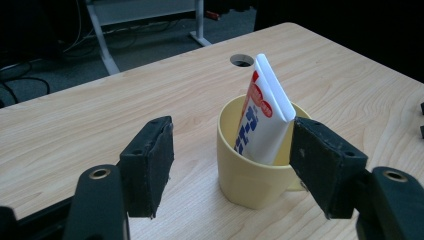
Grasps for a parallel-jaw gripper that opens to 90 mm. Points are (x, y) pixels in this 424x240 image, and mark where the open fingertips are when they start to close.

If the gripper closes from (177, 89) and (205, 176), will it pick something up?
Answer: No

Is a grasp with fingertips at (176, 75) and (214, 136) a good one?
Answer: No

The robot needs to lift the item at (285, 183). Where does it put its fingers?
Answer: [[230, 79], [304, 164]]

